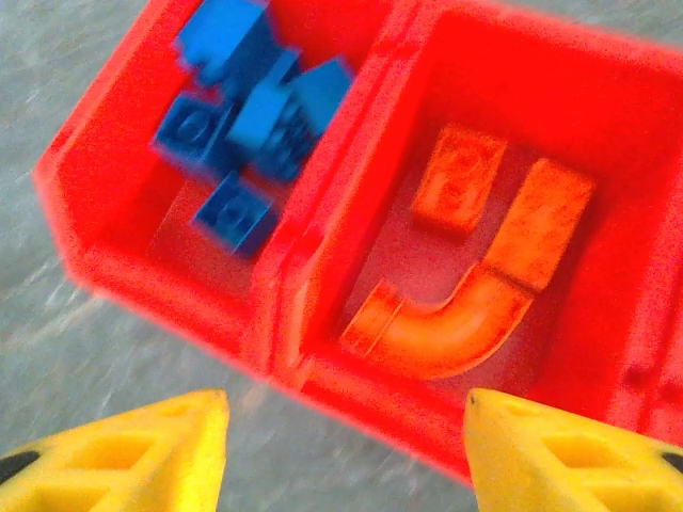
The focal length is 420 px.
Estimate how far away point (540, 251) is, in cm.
20.4
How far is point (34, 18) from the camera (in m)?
0.314
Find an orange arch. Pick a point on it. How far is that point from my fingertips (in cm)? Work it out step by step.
Where the fingertips would meet: pixel (347, 409), depth: about 9.3 cm
Orange arch: pixel (448, 320), depth: about 19.6 cm
Forward = object depth - fingertip depth = 19.6 - 9.3 = 10.3 cm
Right of the fingertips: about 4.8 cm
Down from the fingertips: about -0.3 cm
Total distance = sqrt(forward^2 + right^2 + down^2) = sqrt(10.3^2 + 4.8^2 + (-0.3)^2) = 11.4 cm
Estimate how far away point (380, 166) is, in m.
0.179
